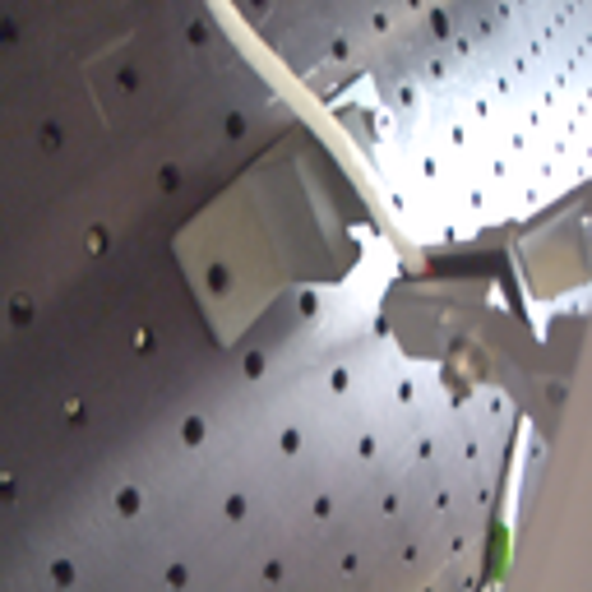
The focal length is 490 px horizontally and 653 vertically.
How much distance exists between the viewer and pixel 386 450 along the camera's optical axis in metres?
0.186

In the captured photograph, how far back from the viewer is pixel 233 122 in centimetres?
15.2

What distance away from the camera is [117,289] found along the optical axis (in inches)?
4.98

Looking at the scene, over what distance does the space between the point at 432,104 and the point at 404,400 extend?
95 millimetres

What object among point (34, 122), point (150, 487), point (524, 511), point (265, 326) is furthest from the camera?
point (524, 511)

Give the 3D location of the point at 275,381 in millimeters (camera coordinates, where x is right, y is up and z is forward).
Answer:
(-8, -20, 156)

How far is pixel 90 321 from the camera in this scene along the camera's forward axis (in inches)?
4.81

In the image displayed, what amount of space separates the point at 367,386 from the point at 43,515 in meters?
0.116

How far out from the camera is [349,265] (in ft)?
0.442

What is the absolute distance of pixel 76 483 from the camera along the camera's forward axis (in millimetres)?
120

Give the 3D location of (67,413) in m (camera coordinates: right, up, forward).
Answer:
(-0.064, -0.024, 0.122)

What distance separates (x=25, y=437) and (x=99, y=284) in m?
0.037

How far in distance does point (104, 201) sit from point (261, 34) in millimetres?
65

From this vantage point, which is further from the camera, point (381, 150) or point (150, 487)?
point (381, 150)

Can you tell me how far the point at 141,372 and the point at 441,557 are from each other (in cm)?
15.7

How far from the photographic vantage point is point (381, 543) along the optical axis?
187 mm

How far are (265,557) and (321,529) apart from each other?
2.4cm

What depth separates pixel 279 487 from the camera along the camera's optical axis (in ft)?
0.519

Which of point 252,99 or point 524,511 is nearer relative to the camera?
point 252,99

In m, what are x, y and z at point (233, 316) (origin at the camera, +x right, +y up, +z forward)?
(-0.020, -0.004, 0.143)

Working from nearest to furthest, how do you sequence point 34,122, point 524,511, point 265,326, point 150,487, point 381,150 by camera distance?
point 34,122, point 150,487, point 265,326, point 381,150, point 524,511

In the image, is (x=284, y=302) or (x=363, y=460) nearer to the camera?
(x=284, y=302)

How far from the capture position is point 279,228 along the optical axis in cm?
14.3
